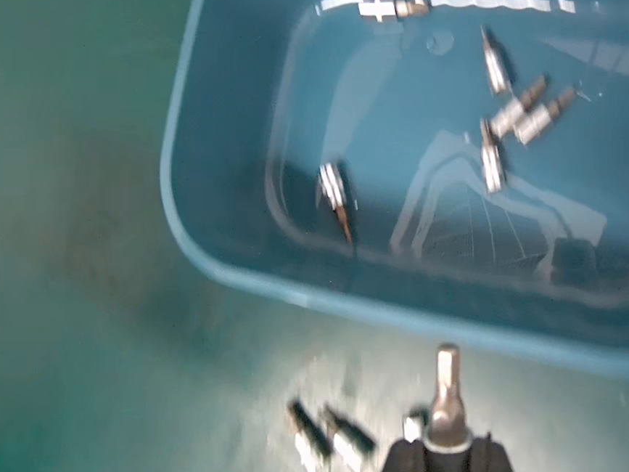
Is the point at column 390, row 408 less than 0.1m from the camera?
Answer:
no
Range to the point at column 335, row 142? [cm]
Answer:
27.7cm
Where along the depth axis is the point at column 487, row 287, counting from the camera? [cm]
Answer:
23.5cm
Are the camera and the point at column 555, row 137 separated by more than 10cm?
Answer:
yes
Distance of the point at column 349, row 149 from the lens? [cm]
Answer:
27.3cm
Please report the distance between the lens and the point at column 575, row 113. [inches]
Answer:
8.5in
